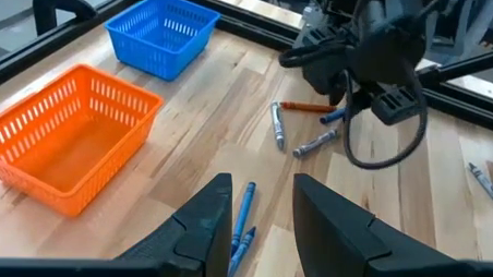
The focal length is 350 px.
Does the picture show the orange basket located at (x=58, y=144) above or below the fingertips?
The orange basket located at (x=58, y=144) appears above the fingertips in the picture.
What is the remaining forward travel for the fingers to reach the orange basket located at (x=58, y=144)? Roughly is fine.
About 26 centimeters along the axis.
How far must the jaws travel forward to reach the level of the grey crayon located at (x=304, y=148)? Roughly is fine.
About 32 centimeters.
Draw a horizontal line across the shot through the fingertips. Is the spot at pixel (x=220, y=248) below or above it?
The spot at pixel (x=220, y=248) appears below the fingertips in the shot.
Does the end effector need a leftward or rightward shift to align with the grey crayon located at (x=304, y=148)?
Should be right.
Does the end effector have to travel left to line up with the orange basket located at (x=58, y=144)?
yes
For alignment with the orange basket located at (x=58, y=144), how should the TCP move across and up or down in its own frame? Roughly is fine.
Shift 20 centimeters left and 9 centimeters down.
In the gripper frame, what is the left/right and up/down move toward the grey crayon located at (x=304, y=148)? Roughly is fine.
Move 8 centimeters right and 12 centimeters down.
